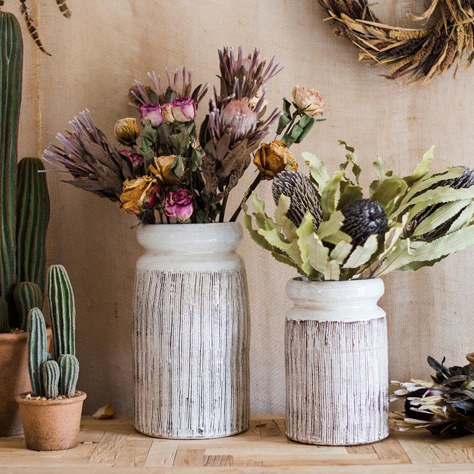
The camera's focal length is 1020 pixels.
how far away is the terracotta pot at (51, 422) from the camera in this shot 128.9 cm
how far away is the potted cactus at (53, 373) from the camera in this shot 129.0 cm
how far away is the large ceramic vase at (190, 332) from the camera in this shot 133.4 cm
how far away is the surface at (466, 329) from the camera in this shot 148.8 cm
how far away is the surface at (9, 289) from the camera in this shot 141.8 cm
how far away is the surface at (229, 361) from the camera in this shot 135.2 cm
